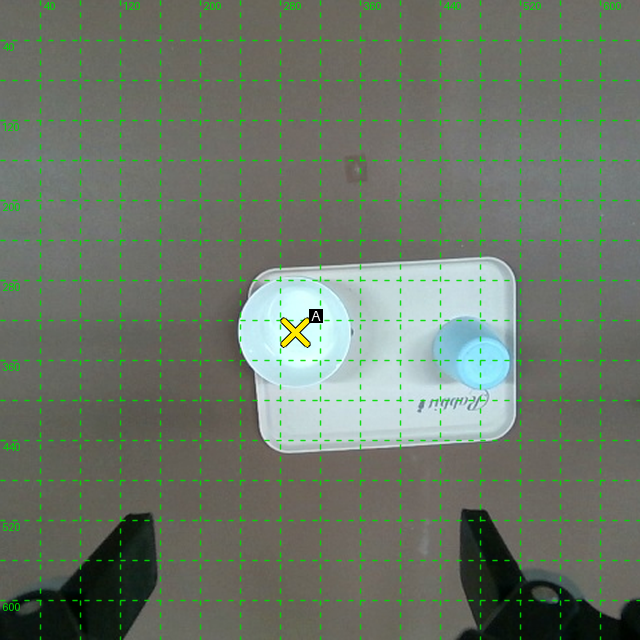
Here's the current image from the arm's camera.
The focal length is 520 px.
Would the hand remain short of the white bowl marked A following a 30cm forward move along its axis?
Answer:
yes
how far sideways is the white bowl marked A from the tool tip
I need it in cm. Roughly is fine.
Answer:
Probably 4cm to the left.
